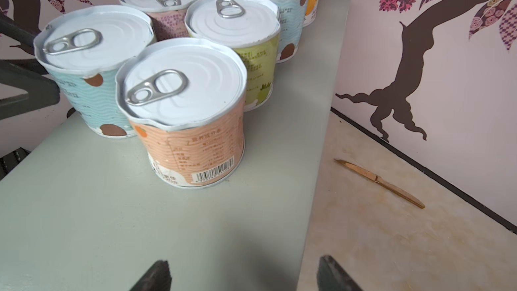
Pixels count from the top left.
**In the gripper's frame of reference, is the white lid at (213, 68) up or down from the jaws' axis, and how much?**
up 6.4 centimetres

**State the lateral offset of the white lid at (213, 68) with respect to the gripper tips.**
left 1.6 centimetres

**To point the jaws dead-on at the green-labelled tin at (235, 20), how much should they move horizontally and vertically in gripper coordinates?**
left 0.3 centimetres, then up 8.8 centimetres

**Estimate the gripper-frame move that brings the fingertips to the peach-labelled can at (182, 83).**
left 3.2 centimetres, then up 5.8 centimetres, then forward 6.5 centimetres

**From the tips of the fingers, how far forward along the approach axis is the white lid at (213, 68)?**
7.8 centimetres

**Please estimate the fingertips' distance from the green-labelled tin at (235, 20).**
15.7 centimetres

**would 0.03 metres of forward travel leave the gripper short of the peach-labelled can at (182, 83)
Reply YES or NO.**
YES

